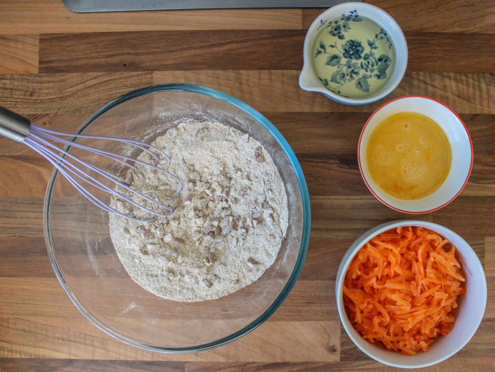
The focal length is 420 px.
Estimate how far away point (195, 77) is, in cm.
43.2
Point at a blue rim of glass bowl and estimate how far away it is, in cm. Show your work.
Position in the image: (304, 222)
Endpoints: (134, 345), (247, 105)
Apparent size = √((247 - 134)² + (345 - 105)²) = 265 px
Physical size ≈ 24.7 cm
Distance from the camera = focal length × physical size / apparent size = 420 × 24.7 / 265 = 39.1 cm
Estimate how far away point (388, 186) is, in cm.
39.8
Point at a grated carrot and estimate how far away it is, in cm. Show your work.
Position in the image: (403, 288)
Endpoints: (381, 345), (428, 229)
Apparent size = √((428 - 381)² + (345 - 229)²) = 125 px
Physical size ≈ 11.9 cm
Distance from the camera = focal length × physical size / apparent size = 420 × 11.9 / 125 = 40.0 cm
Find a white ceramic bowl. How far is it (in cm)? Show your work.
Position in the image: (463, 309)
Endpoints: (338, 313), (485, 293)
Apparent size = √((485 - 338)² + (313 - 293)²) = 148 px
Physical size ≈ 13.7 cm
Distance from the camera = focal length × physical size / apparent size = 420 × 13.7 / 148 = 38.9 cm
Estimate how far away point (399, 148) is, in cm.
39.8
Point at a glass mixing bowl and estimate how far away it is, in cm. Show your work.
Position in the image: (103, 262)
Endpoints: (152, 349), (186, 84)
Apparent size = √((186 - 152)² + (349 - 84)²) = 267 px
Physical size ≈ 26.6 cm
Distance from the camera = focal length × physical size / apparent size = 420 × 26.6 / 267 = 41.8 cm
